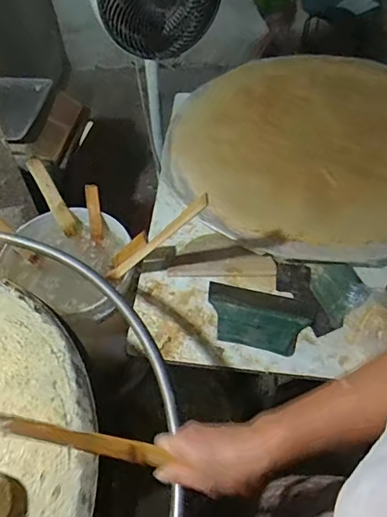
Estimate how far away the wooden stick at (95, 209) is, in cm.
103.7
